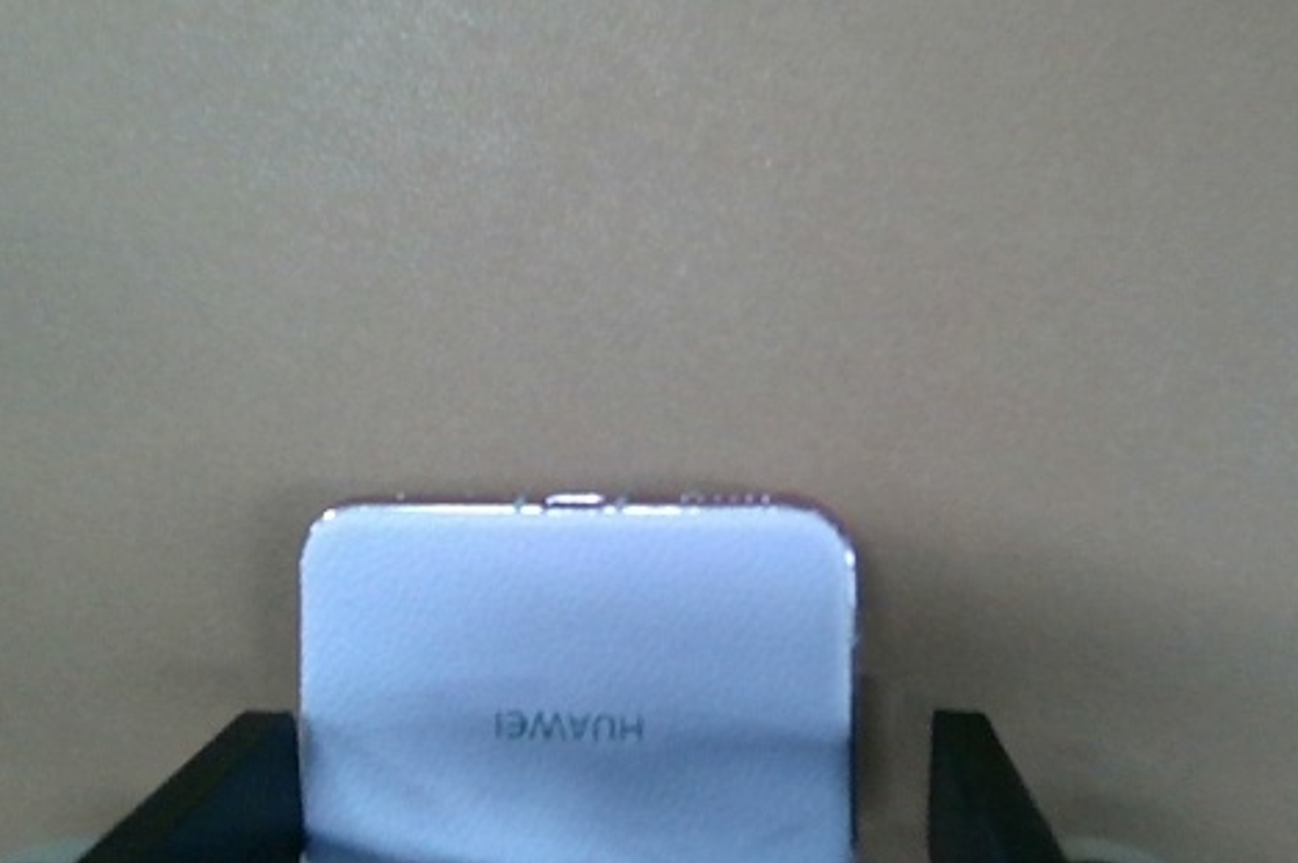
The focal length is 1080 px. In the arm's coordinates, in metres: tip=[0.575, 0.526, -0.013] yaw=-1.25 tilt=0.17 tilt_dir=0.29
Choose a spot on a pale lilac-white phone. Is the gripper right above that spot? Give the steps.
Pale lilac-white phone: pixel (579, 745)
Spot straight below the gripper: (625, 736)
Error right in the picture ≈ -0.004 m
Error up in the picture ≈ 0.006 m
Picture right, in the arm's axes = (cos(yaw), sin(yaw)) = (cos(-1.25), sin(-1.25)) = (0.315, -0.949)
Picture up, in the arm's axes = (-sin(yaw), cos(yaw)) = (0.949, 0.315)
Move = error right × picture right + error up × picture up = -0.004 × (0.315, -0.949) + 0.006 × (0.949, 0.315) = (0.004, 0.006) m
New position = tip + move = (0.575, 0.526) + (0.004, 0.006) = (0.579, 0.532) m
Length of the move = √(0.004² + 0.006²) = 0.007 m
Lined up (within 0.02 m)? 0.007 < 0.02, so yes
